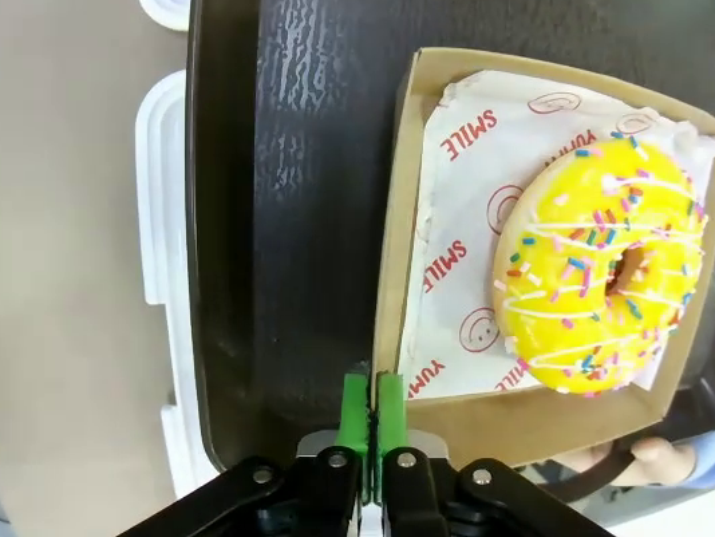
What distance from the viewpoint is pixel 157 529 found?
0.080 meters

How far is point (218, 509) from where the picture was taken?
0.286 ft

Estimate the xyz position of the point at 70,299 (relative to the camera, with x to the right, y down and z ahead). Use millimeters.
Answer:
(-252, 26, 372)

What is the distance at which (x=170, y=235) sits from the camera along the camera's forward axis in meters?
0.359

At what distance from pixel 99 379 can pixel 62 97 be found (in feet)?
0.833

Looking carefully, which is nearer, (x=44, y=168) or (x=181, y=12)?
(x=181, y=12)

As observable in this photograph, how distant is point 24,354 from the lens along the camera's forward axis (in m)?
0.380

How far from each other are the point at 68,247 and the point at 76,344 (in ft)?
0.302

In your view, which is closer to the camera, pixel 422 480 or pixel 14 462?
pixel 422 480

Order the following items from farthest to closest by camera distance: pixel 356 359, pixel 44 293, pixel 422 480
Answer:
1. pixel 44 293
2. pixel 356 359
3. pixel 422 480

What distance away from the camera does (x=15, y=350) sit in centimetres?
37.7

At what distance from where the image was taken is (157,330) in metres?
0.391

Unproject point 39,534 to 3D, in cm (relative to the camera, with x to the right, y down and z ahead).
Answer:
(-39.5, 32.9, 44.3)

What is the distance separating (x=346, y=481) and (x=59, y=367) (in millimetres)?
406

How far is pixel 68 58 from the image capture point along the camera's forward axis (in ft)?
1.036

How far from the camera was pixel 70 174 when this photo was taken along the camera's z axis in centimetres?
34.3
